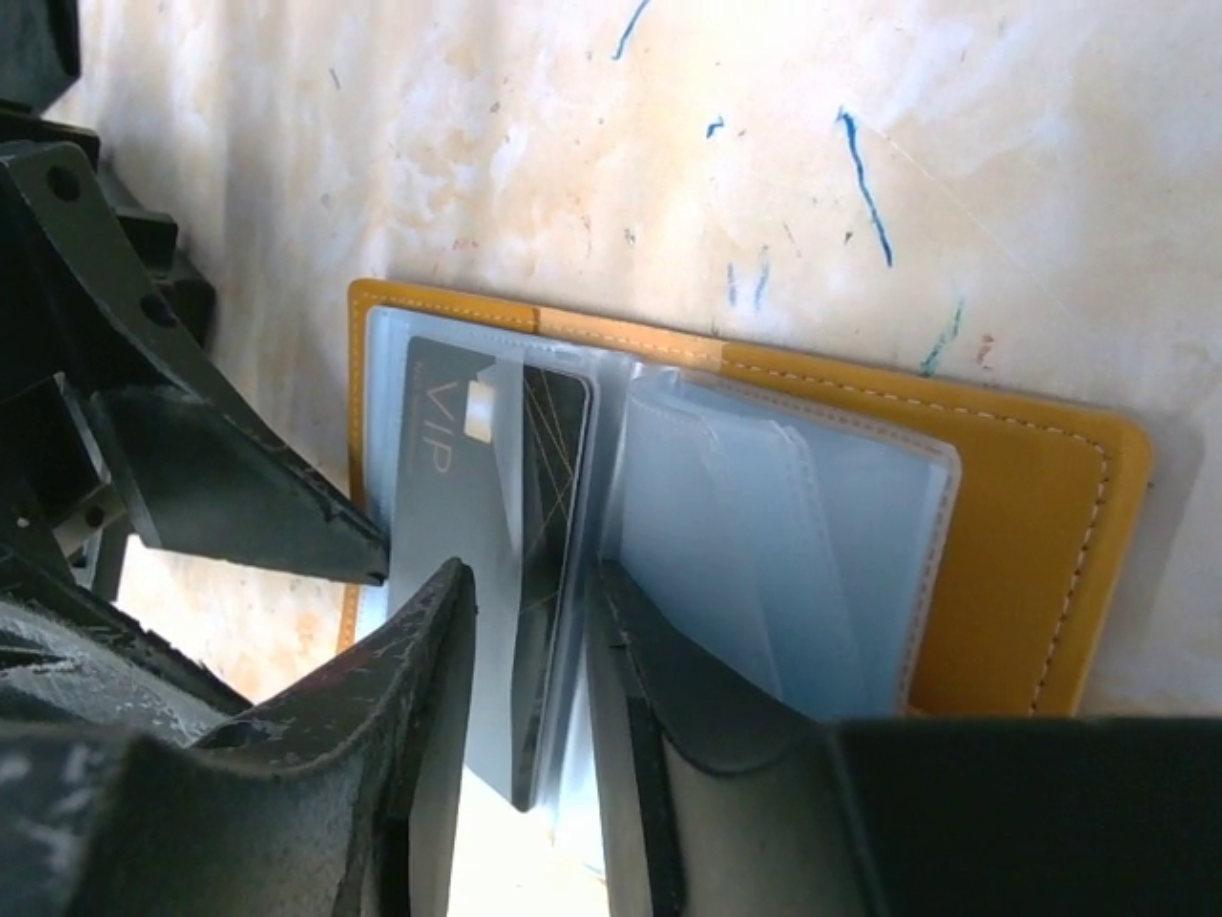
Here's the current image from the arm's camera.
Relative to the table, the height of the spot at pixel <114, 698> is 7.0 centimeters.
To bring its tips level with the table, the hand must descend 1.5 centimeters.
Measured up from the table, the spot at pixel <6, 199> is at 7.2 centimeters.
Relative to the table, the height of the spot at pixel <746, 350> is 0.0 centimeters.
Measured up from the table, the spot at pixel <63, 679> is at 7.6 centimeters.
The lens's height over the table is 11.8 centimeters.
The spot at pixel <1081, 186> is 0.0 centimeters above the table.
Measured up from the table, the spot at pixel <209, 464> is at 3.7 centimeters.
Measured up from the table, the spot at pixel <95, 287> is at 5.8 centimeters.
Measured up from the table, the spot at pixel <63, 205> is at 6.2 centimeters.
